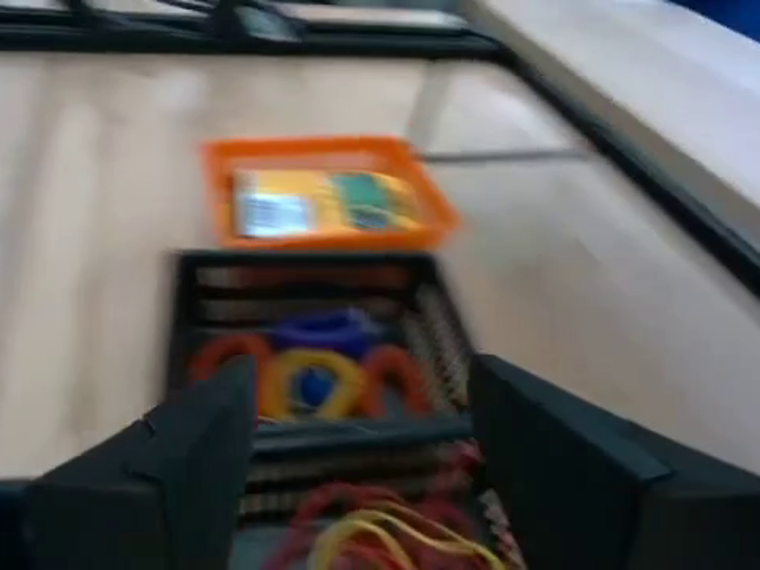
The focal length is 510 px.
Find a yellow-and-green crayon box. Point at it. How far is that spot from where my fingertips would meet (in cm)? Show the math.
Where the fingertips would meet: pixel (361, 376), depth ≈ 10.9 cm
Yellow-and-green crayon box: pixel (320, 201), depth ≈ 34.5 cm
Ahead = object depth - fingertip depth = 34.5 - 10.9 = 23.6 cm
Right of the fingertips ≈ -0.5 cm
Down from the fingertips ≈ -7.7 cm
Total distance = sqrt(ahead^2 + right^2 + down^2) = sqrt(23.6^2 + (-0.5)^2 + (-7.7)^2) = 24.8 cm
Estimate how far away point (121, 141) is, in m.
0.453
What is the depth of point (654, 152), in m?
0.248
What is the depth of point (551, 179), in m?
0.493
